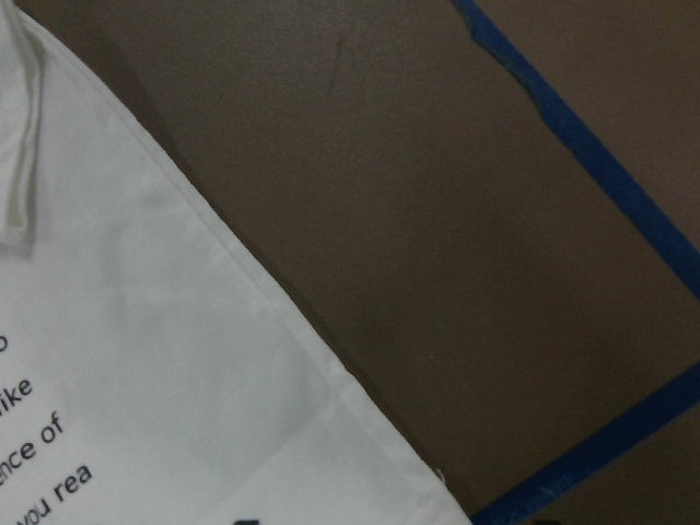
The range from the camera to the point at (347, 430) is 18 centimeters.
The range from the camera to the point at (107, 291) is 21 centimeters.
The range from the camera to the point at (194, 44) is 21 centimeters.
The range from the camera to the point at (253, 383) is 19 centimeters.
